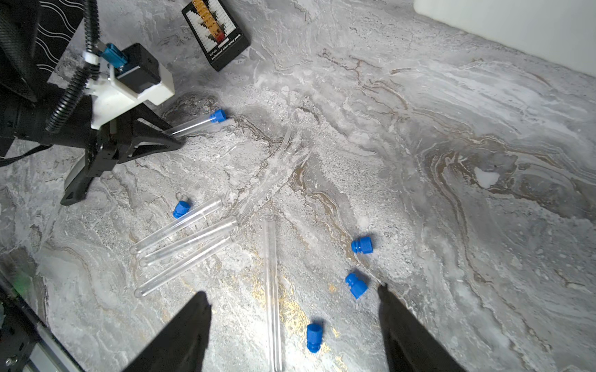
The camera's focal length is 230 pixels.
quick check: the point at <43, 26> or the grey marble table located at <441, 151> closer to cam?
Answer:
grey marble table located at <441, 151>
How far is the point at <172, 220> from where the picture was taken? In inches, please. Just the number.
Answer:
12.9
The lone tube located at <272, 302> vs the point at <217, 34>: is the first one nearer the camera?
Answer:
Yes.
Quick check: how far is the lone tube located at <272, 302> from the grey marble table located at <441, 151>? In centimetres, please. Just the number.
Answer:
24.2
